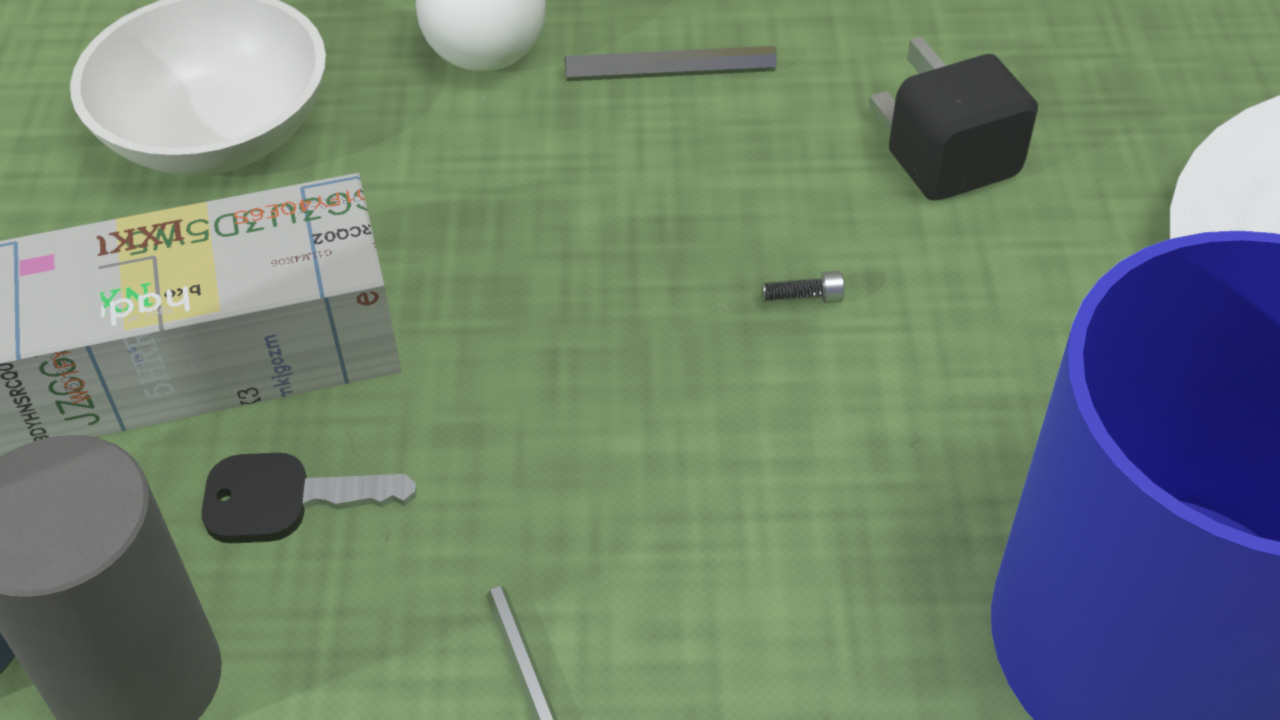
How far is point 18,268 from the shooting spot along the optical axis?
426mm

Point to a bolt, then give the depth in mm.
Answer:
(807,288), 460 mm

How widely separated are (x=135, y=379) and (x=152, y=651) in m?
0.097

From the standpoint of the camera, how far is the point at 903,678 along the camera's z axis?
385 millimetres

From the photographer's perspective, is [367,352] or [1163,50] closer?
[367,352]

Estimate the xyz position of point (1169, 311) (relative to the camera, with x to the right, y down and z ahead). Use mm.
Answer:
(120, -11, 356)

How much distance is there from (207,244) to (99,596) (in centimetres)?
13.1

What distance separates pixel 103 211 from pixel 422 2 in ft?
0.397

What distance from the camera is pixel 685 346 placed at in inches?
17.90

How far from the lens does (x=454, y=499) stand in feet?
1.382

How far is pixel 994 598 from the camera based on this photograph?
1.289 feet

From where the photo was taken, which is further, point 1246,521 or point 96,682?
point 1246,521

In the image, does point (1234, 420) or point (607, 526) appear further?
point (607, 526)

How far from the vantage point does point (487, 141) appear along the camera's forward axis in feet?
1.679

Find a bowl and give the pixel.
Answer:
(200, 83)

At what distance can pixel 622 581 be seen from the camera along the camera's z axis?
15.91 inches

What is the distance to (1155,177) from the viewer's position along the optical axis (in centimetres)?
49.7

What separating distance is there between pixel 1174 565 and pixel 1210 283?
0.252 feet

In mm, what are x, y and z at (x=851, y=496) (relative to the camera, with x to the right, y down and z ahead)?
(56, 36, 420)
